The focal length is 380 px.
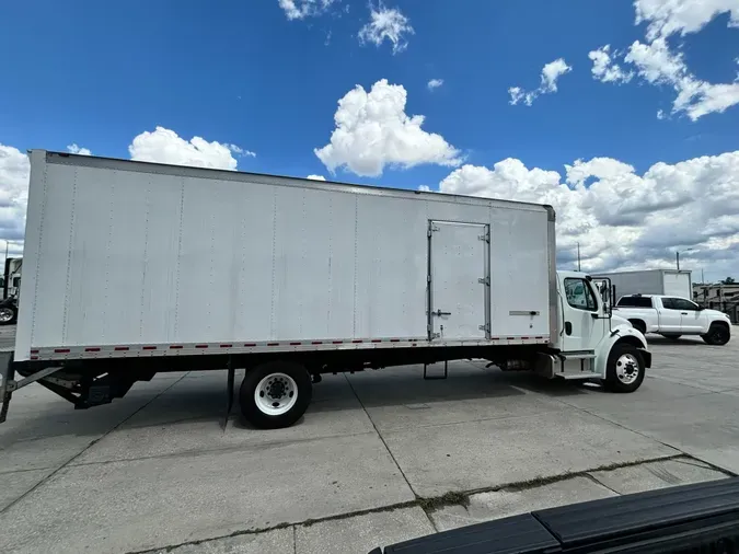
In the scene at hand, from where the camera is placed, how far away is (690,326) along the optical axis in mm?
14656

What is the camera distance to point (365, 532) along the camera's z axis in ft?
9.92

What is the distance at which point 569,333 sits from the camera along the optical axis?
6992 millimetres

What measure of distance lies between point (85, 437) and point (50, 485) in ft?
4.61

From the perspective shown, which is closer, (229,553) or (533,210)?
(229,553)

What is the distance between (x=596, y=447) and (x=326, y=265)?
4.13 metres

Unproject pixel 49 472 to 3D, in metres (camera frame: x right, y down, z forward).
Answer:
(-3.41, 2.08, 4.06)

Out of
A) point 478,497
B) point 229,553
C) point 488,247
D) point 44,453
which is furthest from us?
point 488,247

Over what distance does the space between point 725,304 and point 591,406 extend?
29.1m

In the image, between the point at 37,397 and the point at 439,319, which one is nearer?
the point at 439,319

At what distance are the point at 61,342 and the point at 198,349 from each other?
1.52m

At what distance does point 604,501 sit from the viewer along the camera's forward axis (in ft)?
5.95

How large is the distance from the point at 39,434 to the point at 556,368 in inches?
316

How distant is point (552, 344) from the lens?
691cm

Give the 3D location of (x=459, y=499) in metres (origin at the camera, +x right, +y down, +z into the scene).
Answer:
(0.82, 2.04, 3.50)

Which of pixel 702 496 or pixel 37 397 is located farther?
pixel 37 397

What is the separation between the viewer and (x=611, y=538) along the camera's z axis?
4.97 feet

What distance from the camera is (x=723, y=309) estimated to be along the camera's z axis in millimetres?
26438

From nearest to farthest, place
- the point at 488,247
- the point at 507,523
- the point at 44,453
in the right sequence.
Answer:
the point at 507,523 < the point at 44,453 < the point at 488,247

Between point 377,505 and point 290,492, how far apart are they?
2.83 feet

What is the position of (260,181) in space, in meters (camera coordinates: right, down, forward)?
(-1.51, -1.32, 5.25)

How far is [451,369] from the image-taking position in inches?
380

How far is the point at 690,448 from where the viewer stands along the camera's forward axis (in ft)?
15.2
